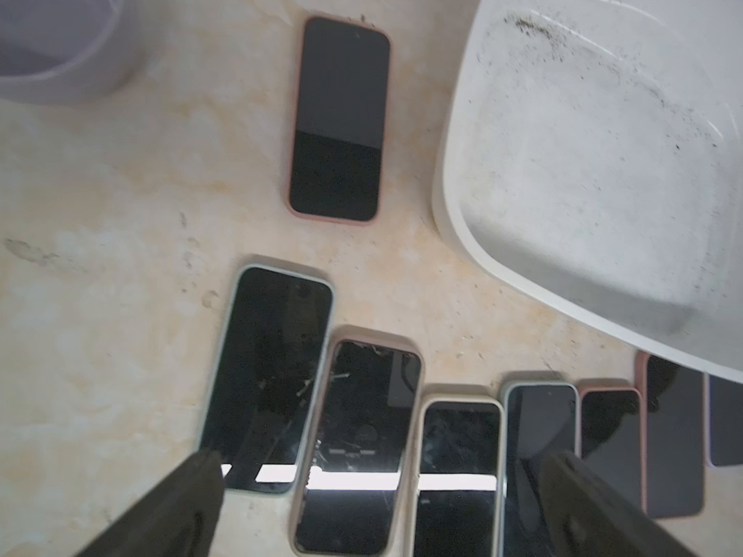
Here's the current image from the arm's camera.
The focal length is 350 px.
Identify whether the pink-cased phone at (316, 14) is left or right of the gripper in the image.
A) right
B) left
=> B) left
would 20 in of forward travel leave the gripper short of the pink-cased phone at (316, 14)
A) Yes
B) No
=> B) No
